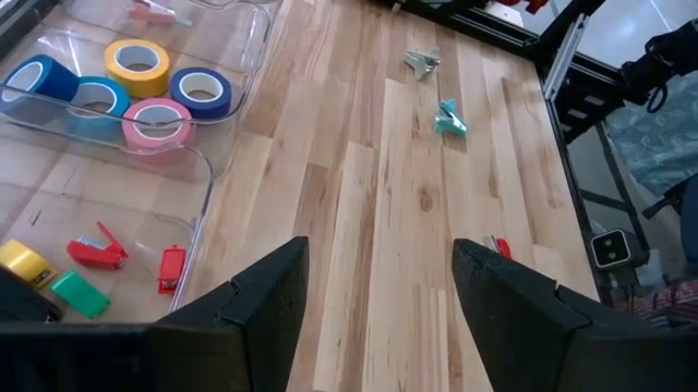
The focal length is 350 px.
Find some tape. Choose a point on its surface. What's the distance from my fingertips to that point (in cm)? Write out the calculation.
Where the fingertips would meet: at (384, 260), depth ~ 11.0 cm
Tape: at (192, 80), depth ~ 38.4 cm
Ahead = object depth - fingertip depth = 38.4 - 11.0 = 27.4 cm
Right of the fingertips ~ -18.4 cm
Down from the fingertips ~ -14.9 cm
Straight-line distance = sqrt(ahead**2 + right**2 + down**2) = sqrt(27.4**2 + (-18.4)**2 + (-14.9)**2) = 36.2 cm
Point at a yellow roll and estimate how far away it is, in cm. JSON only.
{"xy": [129, 52], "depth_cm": 37.5}
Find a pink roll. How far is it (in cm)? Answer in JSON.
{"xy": [154, 110], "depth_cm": 35.2}
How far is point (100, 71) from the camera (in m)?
0.384
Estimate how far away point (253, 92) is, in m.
0.442
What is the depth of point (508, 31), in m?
0.726
